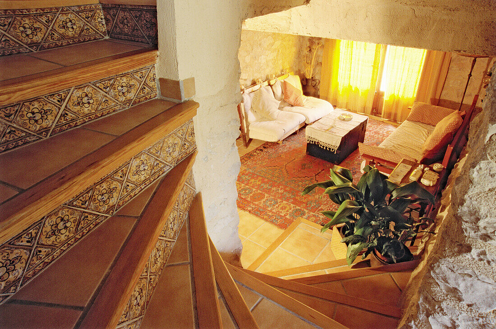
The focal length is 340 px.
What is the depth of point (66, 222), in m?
1.261
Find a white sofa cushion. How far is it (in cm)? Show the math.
Pixel: (274, 126)
Edges: (248, 134), (304, 118)
Apparent span = √((304 - 248)² + (134 - 118)²) = 58 px
Actual span ≈ 78.9 cm
Depth = focal length · actual span / apparent span = 340 · 78.9 / 58 = 462.5 cm
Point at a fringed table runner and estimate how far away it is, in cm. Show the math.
Pixel: (332, 129)
Edges: (306, 141), (365, 115)
Apparent span = √((365 - 306)² + (141 - 115)²) = 64 px
Actual span ≈ 81.6 cm
Depth = focal length · actual span / apparent span = 340 · 81.6 / 64 = 433.5 cm
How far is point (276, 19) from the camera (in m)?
2.192
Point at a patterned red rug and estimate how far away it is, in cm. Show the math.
Pixel: (291, 176)
Edges: (237, 203), (393, 129)
Apparent span = √((393 - 237)² + (203 - 129)²) = 173 px
Actual span ≈ 208.0 cm
Depth = focal length · actual span / apparent span = 340 · 208.0 / 173 = 408.8 cm
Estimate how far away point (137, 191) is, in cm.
144.5
